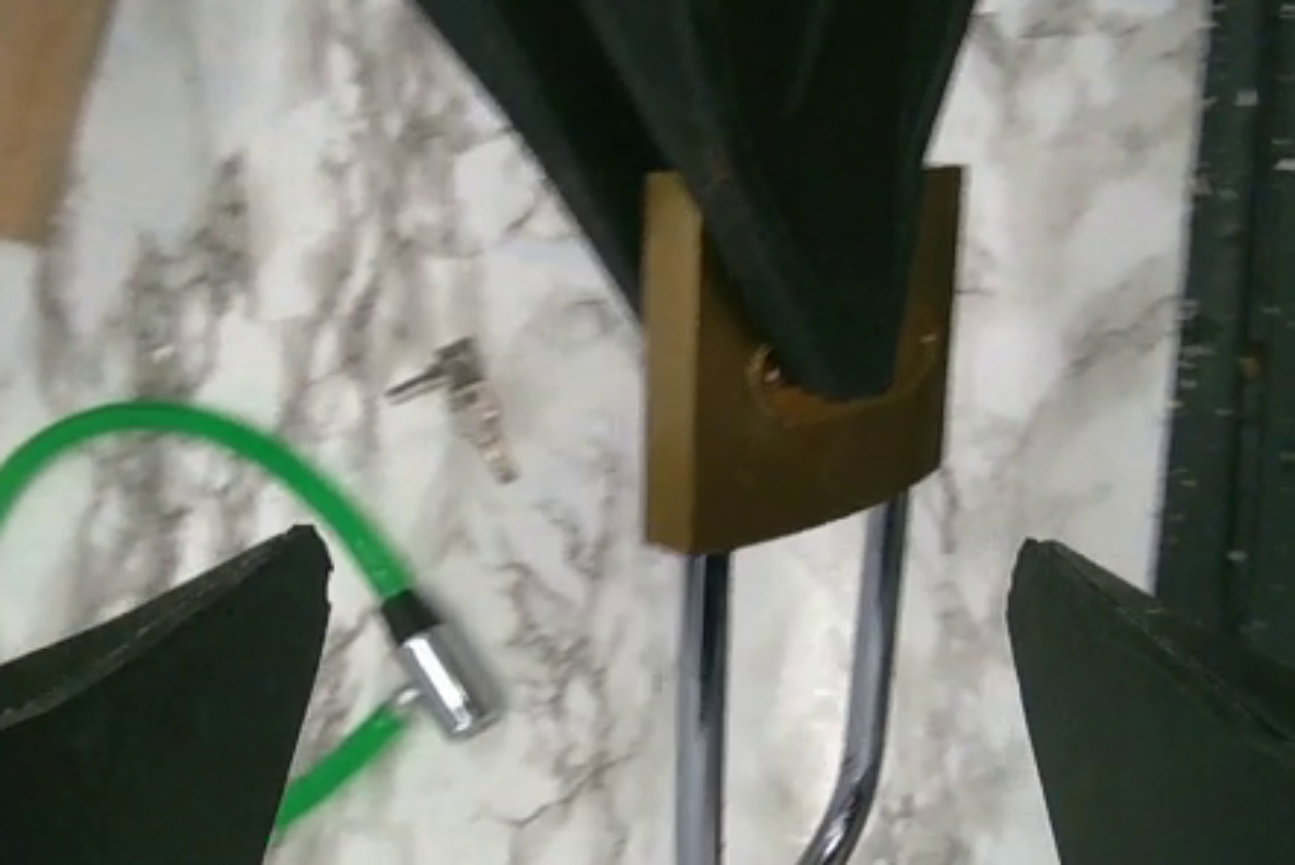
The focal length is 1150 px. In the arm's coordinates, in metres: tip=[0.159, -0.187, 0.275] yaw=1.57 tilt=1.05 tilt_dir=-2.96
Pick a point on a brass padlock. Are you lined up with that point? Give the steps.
Brass padlock: at (757, 458)
Where the gripper would land if lowered vertically: (667, 572)
Offset right in the image ≈ 0.015 m
Offset up in the image ≈ 0.013 m
Image right, in the arm's axes = (cos(yaw), sin(yaw)) = (cos(1.57), sin(1.57)) = (0.001, 1.000)
Image up, in the arm's axes = (-sin(yaw), cos(yaw)) = (-1.000, 0.001)
Move = offset right · image right + offset up · image up = 0.015 · (0.001, 1.000) + 0.013 · (-1.000, 0.001) = (-0.013, 0.015) m
Target = tip + move = (0.159, -0.187) + (-0.013, 0.015) = (0.146, -0.172) m
Distance to move = √((-0.013)² + 0.015²) = 0.01985 m
Lined up (within 0.02 m)? 0.01985 < 0.02, so yes
